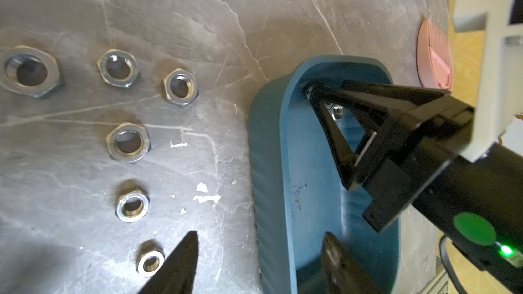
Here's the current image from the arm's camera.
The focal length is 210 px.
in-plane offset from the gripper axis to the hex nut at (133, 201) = Left: 9 cm and down: 2 cm
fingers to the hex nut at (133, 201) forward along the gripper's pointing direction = 5 cm
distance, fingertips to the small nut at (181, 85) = 12 cm
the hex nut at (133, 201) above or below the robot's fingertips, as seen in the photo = Above
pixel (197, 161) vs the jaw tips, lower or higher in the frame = Higher
